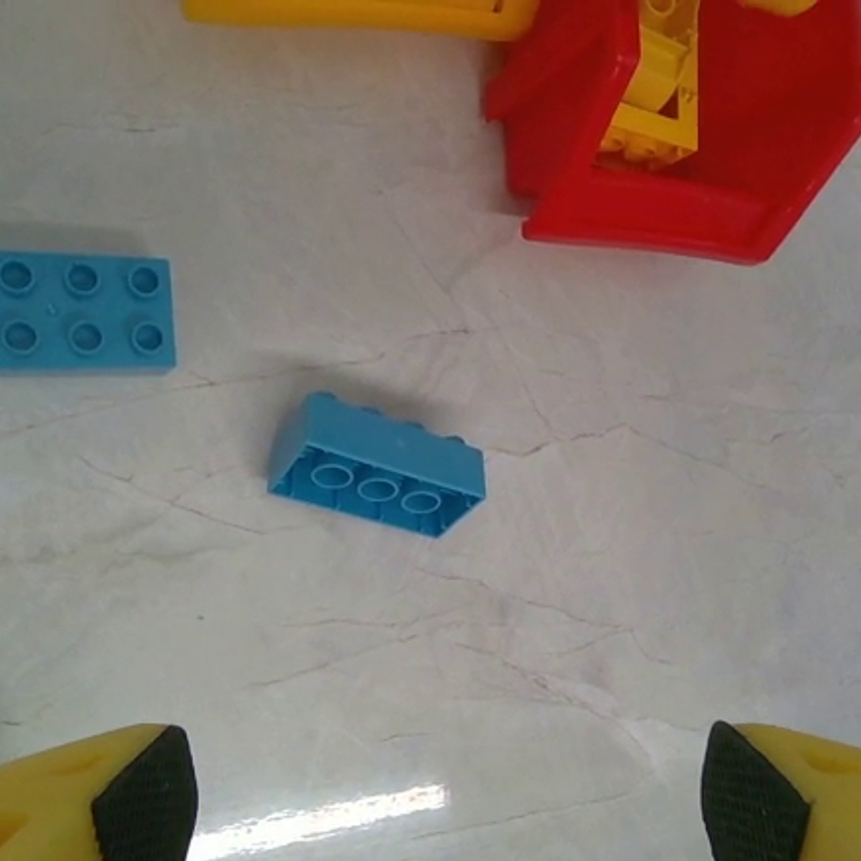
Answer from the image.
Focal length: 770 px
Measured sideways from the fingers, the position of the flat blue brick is 10.8 cm left.
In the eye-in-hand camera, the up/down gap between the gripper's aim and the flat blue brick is 2.2 cm up.
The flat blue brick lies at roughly 20.6 cm from the camera.
